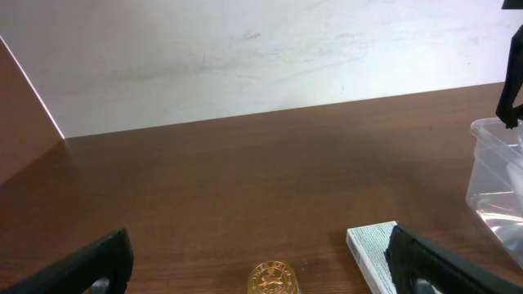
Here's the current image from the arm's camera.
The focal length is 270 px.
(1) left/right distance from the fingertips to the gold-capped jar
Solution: Right: 0.9 centimetres
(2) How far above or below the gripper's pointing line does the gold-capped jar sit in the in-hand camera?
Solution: Down: 11.0 centimetres
